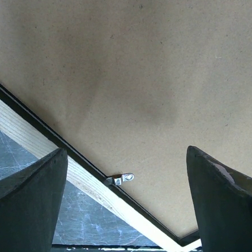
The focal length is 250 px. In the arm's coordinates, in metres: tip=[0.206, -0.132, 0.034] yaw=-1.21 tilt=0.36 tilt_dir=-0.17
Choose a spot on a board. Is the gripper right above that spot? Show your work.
Board: pixel (168, 60)
Spot straight below the gripper: (121, 135)
Gap right in the picture: about 0.029 m
Gap up in the picture: about 0.050 m
Picture right, in the arm's axes = (cos(yaw), sin(yaw)) = (cos(-1.21), sin(-1.21)) = (0.353, -0.936)
Picture up, in the arm's axes = (-sin(yaw), cos(yaw)) = (0.936, 0.353)
Move = gap right * picture right + gap up * picture up = 0.029 * (0.353, -0.936) + 0.050 * (0.936, 0.353) = (0.057, -0.009) m
Target = tip + move = (0.206, -0.132) + (0.057, -0.009) = (0.263, -0.141) m
Length of the move = sqrt(0.057^2 + (-0.009)^2) = 0.058 m
Lined up (within 0.02 m)? 0.058 >= 0.02, so no
